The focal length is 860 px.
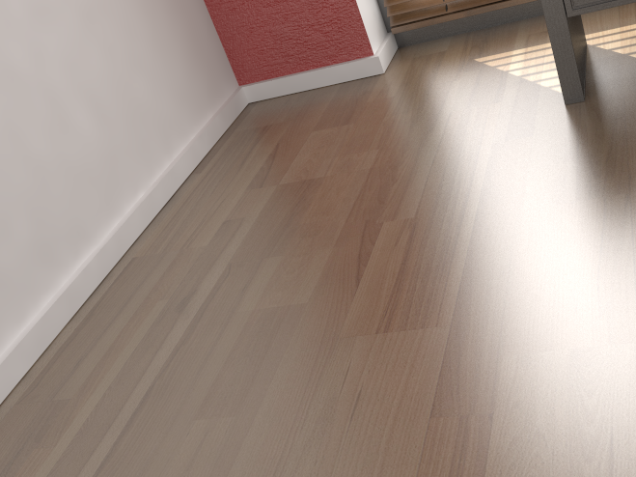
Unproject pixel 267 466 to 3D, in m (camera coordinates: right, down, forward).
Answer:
(-0.08, 0.35, 1.35)

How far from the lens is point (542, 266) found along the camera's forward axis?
60.7 inches

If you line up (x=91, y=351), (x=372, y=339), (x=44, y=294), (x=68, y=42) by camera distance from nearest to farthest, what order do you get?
(x=372, y=339)
(x=91, y=351)
(x=44, y=294)
(x=68, y=42)

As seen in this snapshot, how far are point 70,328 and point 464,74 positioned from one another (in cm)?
131

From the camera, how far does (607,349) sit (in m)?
1.30

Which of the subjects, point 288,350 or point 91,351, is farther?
point 91,351

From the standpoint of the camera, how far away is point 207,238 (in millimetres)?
2135

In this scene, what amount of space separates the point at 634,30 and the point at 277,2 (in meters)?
1.11

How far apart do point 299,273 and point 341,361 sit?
353mm

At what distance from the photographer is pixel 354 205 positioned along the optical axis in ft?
6.61

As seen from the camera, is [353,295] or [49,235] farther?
[49,235]

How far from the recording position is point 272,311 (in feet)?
5.70

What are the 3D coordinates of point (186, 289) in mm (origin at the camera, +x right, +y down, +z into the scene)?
(-291, 112, 1946)

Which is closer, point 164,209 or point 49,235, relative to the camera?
point 49,235

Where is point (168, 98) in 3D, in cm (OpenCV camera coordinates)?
(-44, -41, 254)

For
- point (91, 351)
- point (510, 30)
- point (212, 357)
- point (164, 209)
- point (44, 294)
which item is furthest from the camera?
point (510, 30)

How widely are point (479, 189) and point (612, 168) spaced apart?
29 cm

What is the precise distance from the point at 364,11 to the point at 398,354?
1550 mm

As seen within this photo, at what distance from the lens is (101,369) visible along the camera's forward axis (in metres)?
1.78

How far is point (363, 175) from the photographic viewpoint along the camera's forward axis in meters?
2.14

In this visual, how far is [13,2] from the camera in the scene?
2.00 meters

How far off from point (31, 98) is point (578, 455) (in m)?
1.47

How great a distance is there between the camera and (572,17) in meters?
2.10
